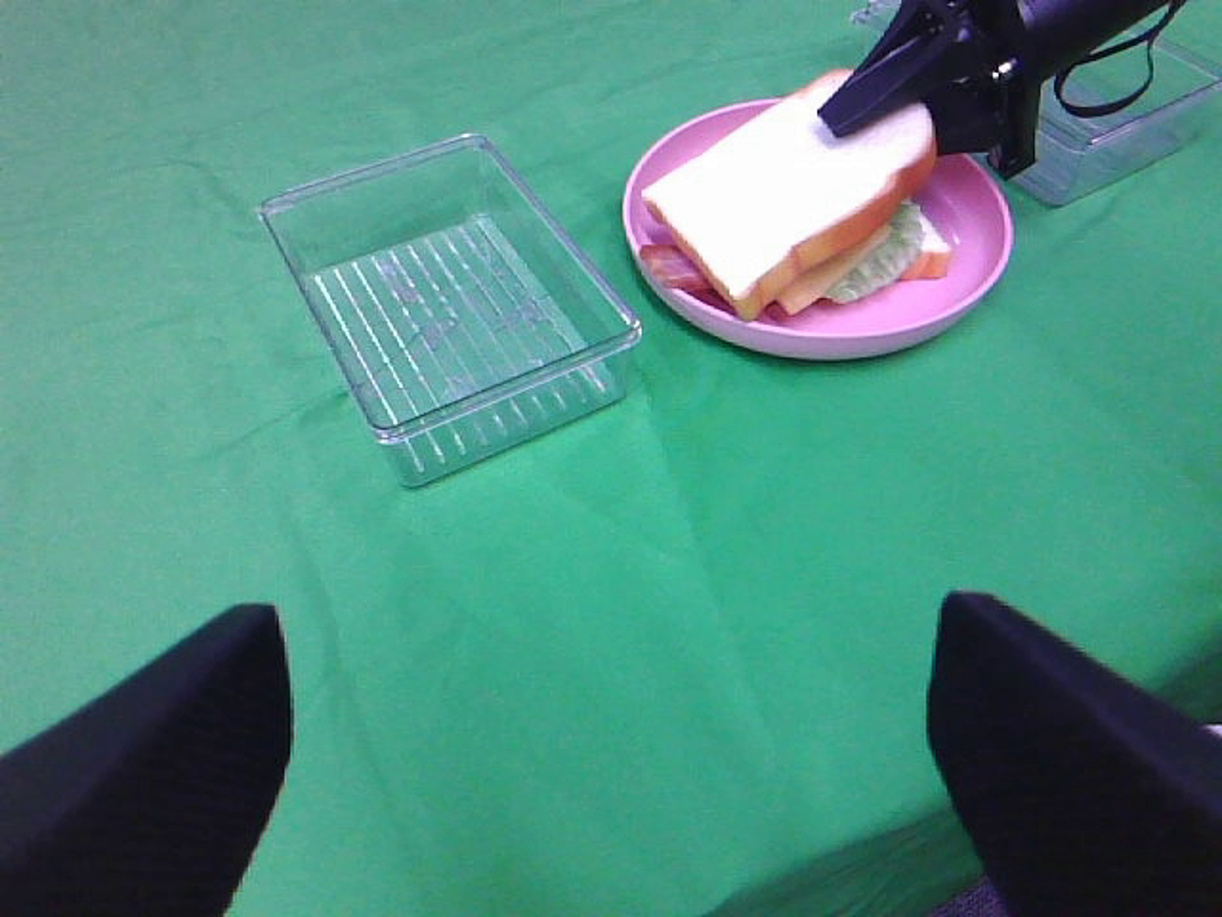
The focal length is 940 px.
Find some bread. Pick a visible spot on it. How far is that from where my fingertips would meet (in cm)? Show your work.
Where the fingertips would meet: pixel (606, 664), depth ≈ 12.1 cm
Bread: pixel (783, 195), depth ≈ 47.1 cm
Ahead = object depth - fingertip depth = 47.1 - 12.1 = 35.0 cm
Right of the fingertips ≈ 8.8 cm
Down from the fingertips ≈ -14.2 cm
Straight-line distance = √(ahead² + right² + down²) = √(35.0² + 8.8² + (-14.2)²) = 38.8 cm
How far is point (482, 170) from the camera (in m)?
0.55
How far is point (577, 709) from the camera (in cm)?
36.9
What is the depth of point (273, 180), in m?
0.60
